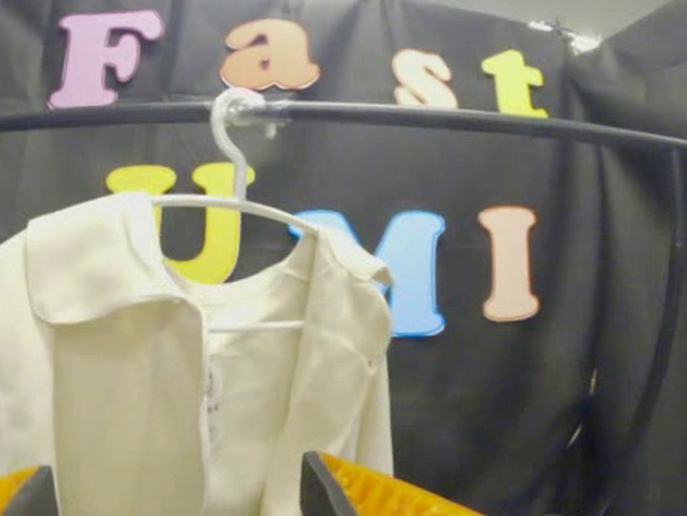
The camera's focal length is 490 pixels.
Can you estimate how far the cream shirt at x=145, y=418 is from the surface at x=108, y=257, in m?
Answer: ~0.126 metres
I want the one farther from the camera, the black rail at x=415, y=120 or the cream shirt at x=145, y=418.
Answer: The black rail
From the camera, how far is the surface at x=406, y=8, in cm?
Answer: ~101.8 centimetres
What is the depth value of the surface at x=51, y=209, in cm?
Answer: ~90.6 centimetres
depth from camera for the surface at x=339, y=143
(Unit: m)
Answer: ~0.927 metres
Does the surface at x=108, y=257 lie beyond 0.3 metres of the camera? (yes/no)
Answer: No
